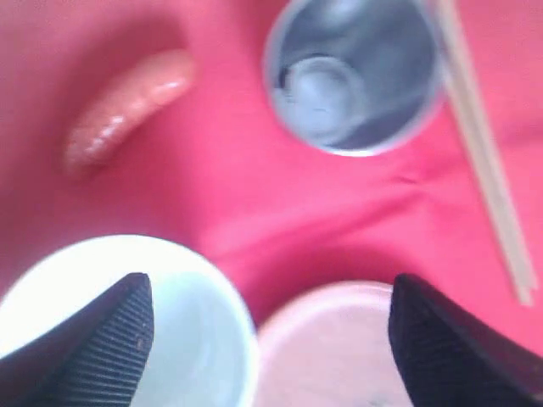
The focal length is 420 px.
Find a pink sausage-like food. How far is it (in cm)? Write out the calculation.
Location: (128, 105)
Opposite edges: (64, 160), (188, 52)
Apparent size = √((188 − 64)² + (160 − 52)²) = 164 px
Actual size ≈ 9.2 cm
Depth = focal length × actual size ÷ apparent size = 420 × 9.2 ÷ 164 = 23.6 cm
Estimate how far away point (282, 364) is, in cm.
25.3
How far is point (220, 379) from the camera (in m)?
0.227
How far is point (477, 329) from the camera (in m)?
0.087
